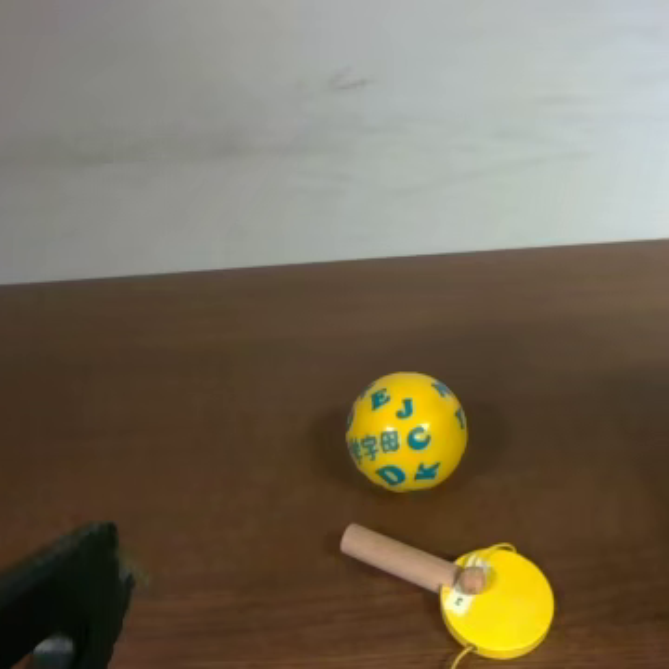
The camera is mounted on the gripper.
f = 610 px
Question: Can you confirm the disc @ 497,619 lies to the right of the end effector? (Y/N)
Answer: Y

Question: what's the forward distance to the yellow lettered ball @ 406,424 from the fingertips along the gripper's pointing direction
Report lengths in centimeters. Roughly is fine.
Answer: The yellow lettered ball @ 406,424 is 18 cm ahead.

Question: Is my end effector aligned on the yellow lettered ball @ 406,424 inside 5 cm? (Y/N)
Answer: N

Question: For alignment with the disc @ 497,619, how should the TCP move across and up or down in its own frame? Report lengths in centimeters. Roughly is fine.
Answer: Move the gripper 3 cm right and 15 cm down.

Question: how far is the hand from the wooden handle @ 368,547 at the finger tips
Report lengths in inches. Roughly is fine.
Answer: Close to 8 in.

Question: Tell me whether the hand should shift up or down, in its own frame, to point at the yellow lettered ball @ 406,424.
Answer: Move the gripper down.

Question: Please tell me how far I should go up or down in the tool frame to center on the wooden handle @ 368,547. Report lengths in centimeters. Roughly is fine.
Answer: Shift 14 cm down.

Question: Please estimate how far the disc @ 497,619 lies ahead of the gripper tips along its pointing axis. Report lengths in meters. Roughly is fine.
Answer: About 0.11 m along the axis.

